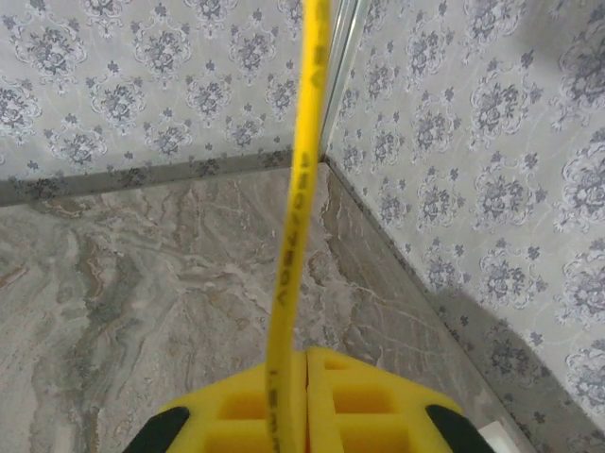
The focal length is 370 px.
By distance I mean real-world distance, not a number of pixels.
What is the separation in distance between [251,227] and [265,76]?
22.1cm

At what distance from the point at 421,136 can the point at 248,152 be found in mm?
293

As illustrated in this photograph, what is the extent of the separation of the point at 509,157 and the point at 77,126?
0.50m

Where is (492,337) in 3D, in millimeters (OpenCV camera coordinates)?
(208, 122, 405)

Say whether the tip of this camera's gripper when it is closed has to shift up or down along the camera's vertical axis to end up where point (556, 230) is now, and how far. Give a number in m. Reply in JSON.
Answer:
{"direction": "up", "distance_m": 0.032}

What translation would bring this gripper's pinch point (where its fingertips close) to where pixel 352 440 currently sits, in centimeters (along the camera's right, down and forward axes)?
(0.7, -0.2, -3.6)

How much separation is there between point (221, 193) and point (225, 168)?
4.35 inches

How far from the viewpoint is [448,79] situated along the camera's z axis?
39.2 cm

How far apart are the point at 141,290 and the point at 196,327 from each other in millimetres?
75

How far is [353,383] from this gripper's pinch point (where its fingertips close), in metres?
0.02

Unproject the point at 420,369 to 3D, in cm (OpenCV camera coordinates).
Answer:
(12.6, 15.5, 39.9)

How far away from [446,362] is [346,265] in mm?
161

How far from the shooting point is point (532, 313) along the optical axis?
14.09 inches

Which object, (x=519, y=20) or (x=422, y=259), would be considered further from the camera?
(x=422, y=259)

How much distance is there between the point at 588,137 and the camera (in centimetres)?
28.7

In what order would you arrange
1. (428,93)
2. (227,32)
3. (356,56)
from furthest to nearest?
(356,56) > (227,32) > (428,93)

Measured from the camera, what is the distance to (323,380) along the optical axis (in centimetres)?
7.2

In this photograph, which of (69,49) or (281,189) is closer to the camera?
(69,49)

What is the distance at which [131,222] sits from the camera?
0.46 metres

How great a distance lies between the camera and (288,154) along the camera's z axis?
0.66m

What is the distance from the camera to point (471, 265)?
1.354 feet

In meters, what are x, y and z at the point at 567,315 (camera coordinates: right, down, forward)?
(0.237, 0.080, 0.328)

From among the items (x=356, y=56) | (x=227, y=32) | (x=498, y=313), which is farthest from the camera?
(x=356, y=56)

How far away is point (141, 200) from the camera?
19.21 inches

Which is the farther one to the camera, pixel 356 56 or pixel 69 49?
pixel 356 56

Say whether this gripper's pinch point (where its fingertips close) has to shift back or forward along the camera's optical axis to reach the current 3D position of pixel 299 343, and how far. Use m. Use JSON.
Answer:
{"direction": "forward", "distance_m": 0.299}

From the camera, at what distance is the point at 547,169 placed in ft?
1.05
